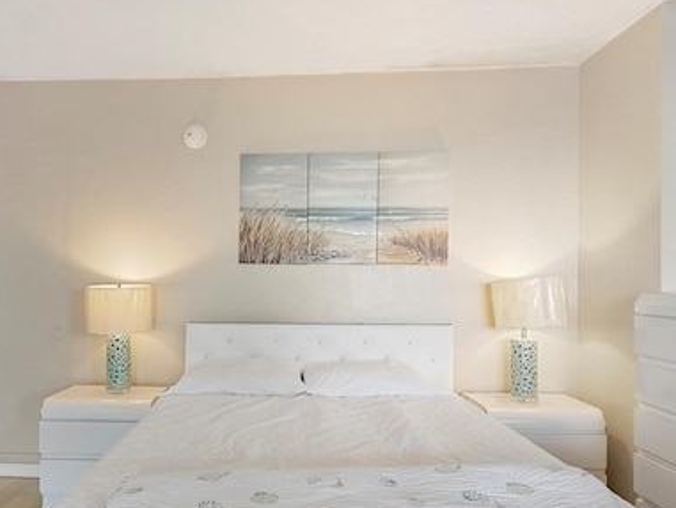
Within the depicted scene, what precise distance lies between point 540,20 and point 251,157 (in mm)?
1647

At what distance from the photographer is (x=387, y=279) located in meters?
3.21

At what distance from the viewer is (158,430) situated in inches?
77.3

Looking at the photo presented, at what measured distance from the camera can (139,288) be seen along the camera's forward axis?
9.51 ft

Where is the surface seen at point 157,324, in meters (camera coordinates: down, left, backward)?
(0.44, 1.13, -3.11)

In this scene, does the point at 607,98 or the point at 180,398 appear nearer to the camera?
the point at 180,398

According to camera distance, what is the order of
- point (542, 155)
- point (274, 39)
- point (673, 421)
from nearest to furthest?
point (673, 421), point (274, 39), point (542, 155)

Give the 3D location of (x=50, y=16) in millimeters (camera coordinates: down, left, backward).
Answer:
(-1125, 1377, -2448)

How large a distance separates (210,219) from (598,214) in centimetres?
221

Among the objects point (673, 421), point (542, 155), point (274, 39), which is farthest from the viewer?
point (542, 155)

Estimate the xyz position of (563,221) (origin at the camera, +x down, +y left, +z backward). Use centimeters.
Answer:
(-18, -131, -329)

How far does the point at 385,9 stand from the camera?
2.53 meters

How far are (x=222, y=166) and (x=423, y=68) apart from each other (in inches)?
51.9

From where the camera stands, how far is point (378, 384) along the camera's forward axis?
2.71 metres

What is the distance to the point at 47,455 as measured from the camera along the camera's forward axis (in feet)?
8.41

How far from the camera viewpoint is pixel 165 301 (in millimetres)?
3123

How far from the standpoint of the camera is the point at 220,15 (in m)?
2.50

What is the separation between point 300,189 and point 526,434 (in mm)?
1835

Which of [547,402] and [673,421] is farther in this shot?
[547,402]

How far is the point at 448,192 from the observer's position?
326 cm

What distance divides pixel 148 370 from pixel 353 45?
86.9 inches

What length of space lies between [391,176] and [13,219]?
2.36 metres

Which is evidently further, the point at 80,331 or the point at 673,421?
the point at 80,331
